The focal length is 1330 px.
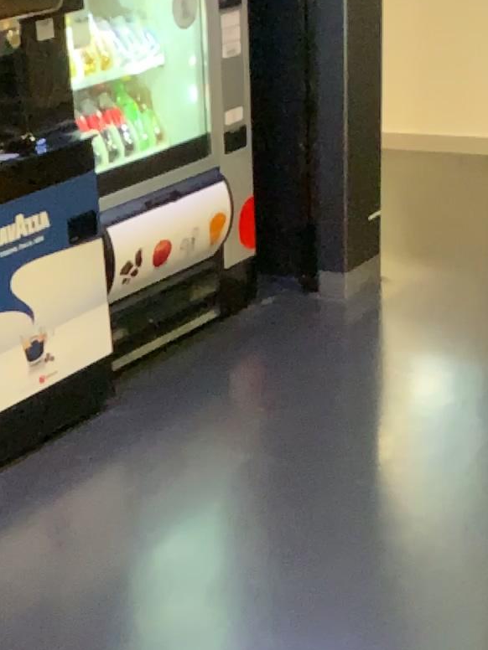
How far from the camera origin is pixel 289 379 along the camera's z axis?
12.7 ft

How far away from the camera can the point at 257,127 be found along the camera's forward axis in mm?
4364

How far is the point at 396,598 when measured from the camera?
8.93 ft

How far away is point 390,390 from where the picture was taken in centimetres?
375

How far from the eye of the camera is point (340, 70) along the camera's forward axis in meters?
4.34

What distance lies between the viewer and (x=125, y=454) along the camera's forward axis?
3.43m

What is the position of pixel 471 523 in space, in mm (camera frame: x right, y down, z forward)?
(507, 444, 3013)

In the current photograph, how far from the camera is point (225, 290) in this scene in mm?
4361

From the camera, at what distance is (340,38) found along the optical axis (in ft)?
14.1

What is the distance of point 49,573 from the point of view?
285 cm
